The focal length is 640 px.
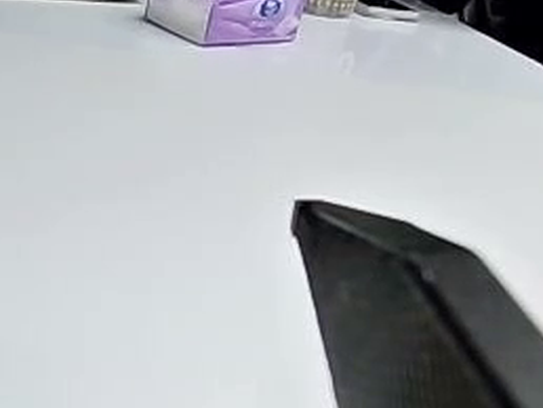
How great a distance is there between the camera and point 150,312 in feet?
0.74

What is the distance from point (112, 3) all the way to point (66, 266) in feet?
1.48

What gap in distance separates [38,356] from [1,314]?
0.93 inches

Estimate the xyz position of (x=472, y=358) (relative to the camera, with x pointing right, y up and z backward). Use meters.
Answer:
(0.018, -0.014, -0.065)

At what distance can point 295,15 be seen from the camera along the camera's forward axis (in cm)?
58.8

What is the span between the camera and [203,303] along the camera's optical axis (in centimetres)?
23.7

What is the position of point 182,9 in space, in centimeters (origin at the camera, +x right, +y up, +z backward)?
(-7.5, 16.6, -53.6)

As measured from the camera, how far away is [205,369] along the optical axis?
0.682ft

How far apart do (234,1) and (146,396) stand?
16.42 inches

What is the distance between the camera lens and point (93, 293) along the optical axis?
0.741ft

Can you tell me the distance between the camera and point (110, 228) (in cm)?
26.6

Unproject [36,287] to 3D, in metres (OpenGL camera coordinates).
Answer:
(-0.084, -0.031, -0.221)

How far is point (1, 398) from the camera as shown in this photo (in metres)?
0.17

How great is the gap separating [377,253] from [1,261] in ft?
0.62

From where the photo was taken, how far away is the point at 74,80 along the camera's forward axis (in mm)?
407

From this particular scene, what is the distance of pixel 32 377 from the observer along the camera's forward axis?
18.5 centimetres

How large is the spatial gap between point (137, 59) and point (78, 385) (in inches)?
13.19

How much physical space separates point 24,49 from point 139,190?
218 millimetres
